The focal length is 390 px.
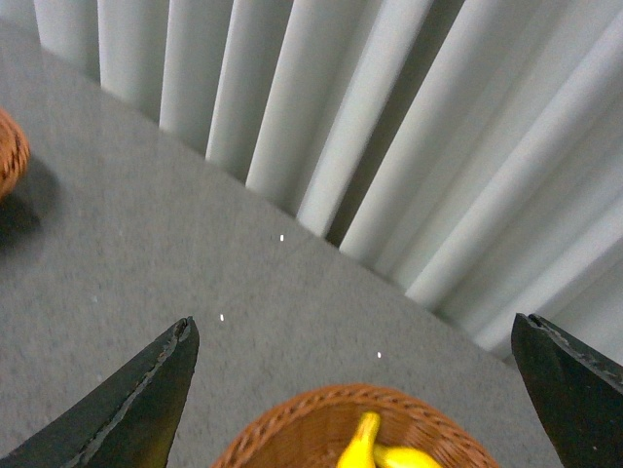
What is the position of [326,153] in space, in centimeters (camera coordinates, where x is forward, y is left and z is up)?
(51.8, -1.9, 11.4)

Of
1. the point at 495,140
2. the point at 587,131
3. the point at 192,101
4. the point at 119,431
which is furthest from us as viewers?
the point at 192,101

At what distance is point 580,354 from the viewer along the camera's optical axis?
0.261 ft

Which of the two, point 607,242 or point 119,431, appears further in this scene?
point 607,242

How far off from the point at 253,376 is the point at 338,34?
0.388 metres

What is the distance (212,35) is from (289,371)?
1.486 ft

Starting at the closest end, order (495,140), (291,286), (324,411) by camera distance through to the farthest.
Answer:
(324,411) → (495,140) → (291,286)

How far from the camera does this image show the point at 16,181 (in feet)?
1.204

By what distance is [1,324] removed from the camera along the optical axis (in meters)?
0.330

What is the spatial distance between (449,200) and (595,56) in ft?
0.644

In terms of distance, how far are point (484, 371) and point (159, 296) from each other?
387 millimetres

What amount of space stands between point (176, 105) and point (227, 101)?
0.110 meters

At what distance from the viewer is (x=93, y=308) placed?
1.208 feet

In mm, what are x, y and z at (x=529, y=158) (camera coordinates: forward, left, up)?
(381, -214, 80)

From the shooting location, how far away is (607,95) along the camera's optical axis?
0.336m

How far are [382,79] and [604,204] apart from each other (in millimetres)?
261

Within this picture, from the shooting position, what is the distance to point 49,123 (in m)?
0.550

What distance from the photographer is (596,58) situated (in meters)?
0.322

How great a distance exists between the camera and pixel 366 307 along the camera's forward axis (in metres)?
0.487

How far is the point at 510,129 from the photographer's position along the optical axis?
1.309 feet

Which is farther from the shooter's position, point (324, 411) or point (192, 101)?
point (192, 101)

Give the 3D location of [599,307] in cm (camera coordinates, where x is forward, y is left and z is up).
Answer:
(44.9, -33.6, -8.0)
